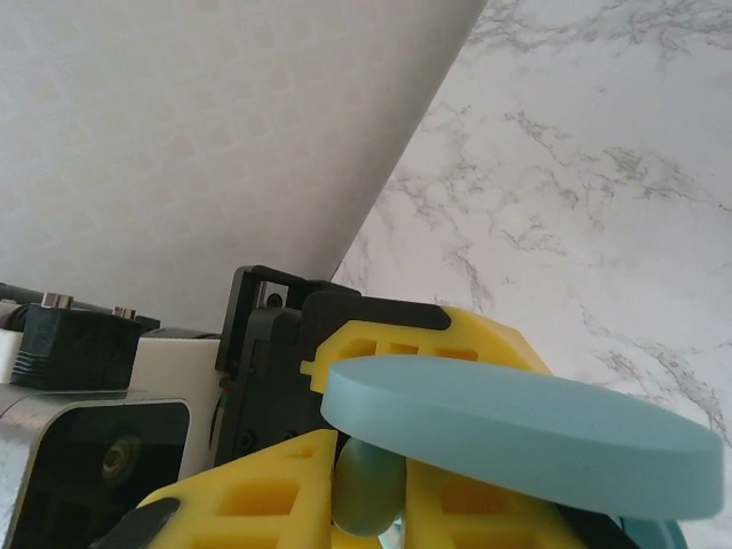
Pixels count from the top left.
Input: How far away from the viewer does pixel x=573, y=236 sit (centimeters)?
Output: ~42.8cm.
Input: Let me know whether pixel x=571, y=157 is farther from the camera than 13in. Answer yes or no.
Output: Yes.
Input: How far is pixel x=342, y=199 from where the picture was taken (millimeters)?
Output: ~724mm.
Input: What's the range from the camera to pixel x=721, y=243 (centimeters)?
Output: ~33.8cm.
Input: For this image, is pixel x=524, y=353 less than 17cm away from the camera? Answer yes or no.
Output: Yes.
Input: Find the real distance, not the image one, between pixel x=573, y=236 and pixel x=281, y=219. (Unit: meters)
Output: ~0.419m.
